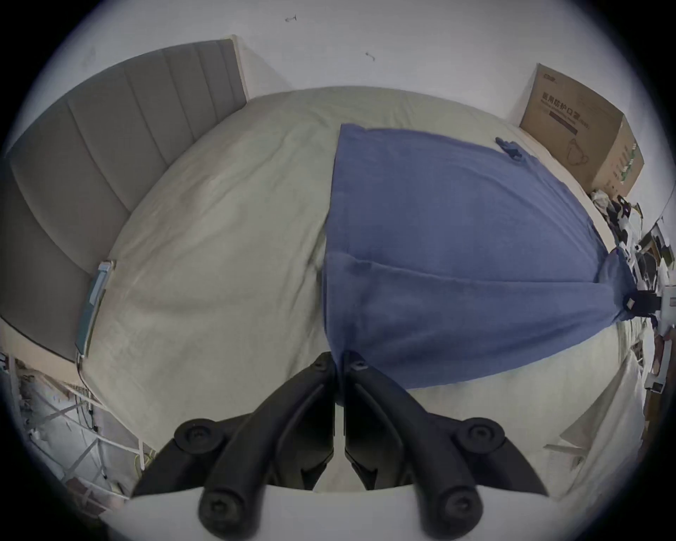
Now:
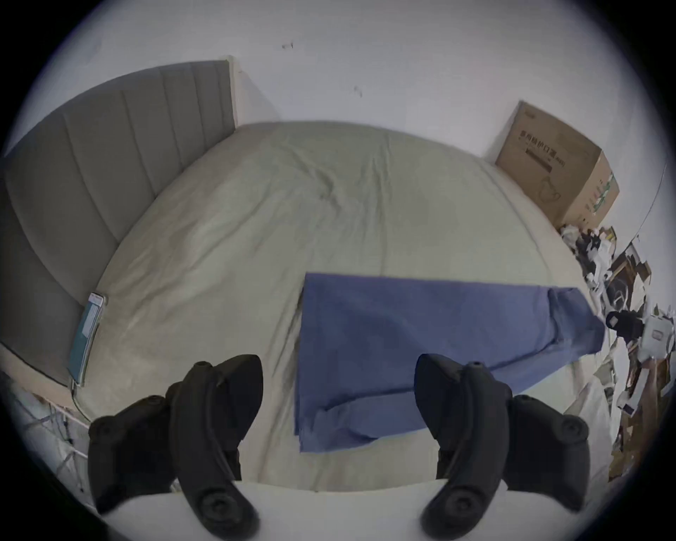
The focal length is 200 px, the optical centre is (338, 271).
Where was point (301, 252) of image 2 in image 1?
[322, 186]
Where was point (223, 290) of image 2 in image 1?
[234, 229]
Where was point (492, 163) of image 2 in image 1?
[516, 125]
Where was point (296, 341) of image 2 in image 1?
[317, 275]
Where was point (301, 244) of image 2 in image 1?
[321, 180]
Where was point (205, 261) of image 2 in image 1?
[216, 207]
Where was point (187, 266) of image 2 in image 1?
[197, 214]
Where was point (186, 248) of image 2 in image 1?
[197, 199]
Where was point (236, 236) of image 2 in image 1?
[250, 180]
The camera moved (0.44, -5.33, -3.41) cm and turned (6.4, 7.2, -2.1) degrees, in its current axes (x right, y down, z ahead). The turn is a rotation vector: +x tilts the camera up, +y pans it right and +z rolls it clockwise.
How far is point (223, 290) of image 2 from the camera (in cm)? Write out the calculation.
In image 1: (234, 229)
Lens distortion: too large to triangulate
Depth ≈ 22.5 cm
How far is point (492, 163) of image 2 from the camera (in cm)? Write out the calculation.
In image 1: (516, 125)
Lens distortion: too large to triangulate
Depth ≈ 86.8 cm
